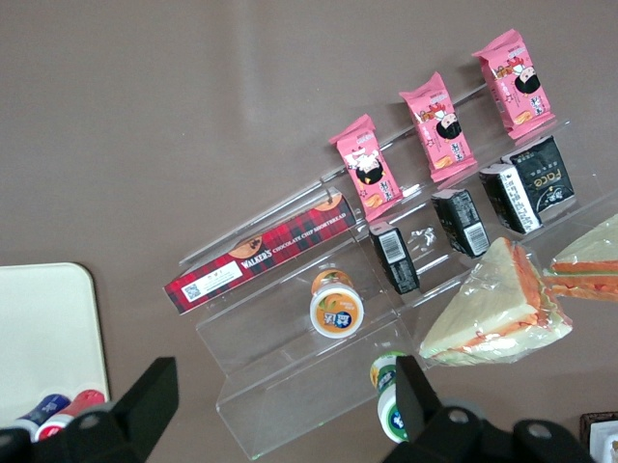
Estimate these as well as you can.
Query: Guess how far the point at (148,48) is from the lens.
Result: It's roughly 511 millimetres from the lens.
Query: Depth reading at the point at (153,329)?
Result: It's 565 millimetres away.
Query: What depth does the camera see the point at (222,79) at?
Result: Looks like 517 millimetres.
